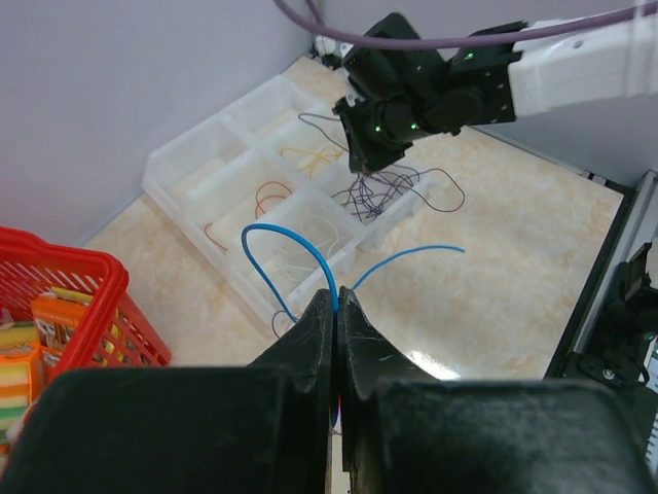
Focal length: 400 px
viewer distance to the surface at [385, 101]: 42.1 cm
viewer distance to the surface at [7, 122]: 50.8 cm
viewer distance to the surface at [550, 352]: 55.7 cm
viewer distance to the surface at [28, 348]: 46.8 cm
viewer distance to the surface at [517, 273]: 61.9 cm
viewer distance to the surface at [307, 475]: 6.1 cm
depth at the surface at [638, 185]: 70.9 cm
